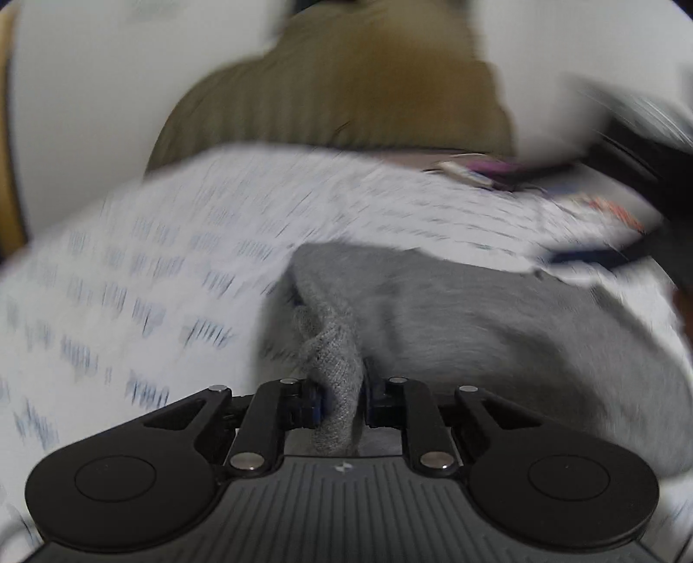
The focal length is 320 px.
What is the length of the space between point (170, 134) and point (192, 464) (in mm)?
1036

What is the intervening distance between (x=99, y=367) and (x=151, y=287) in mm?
100

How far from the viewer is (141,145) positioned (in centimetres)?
78.9

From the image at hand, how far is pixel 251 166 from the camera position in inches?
25.08

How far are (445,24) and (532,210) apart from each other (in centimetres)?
105.8

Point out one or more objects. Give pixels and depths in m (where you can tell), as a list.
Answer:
- grey knit sweater [468,321]
- olive padded headboard [347,91]: 1.023 m

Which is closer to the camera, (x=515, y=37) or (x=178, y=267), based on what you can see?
(x=178, y=267)

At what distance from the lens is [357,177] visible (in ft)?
2.056

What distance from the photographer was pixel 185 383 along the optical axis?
0.648ft

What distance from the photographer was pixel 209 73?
31.67 inches

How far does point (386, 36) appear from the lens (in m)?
0.942

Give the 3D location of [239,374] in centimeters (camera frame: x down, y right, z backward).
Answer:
(5.9, -6.7, -21.0)

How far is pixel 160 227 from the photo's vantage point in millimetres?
366

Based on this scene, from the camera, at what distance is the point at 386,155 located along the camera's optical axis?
1135 mm

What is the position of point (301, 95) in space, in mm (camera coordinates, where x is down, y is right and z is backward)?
(-666, -126, -966)

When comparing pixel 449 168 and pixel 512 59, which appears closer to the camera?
pixel 449 168

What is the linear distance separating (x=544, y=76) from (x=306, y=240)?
7.020 ft
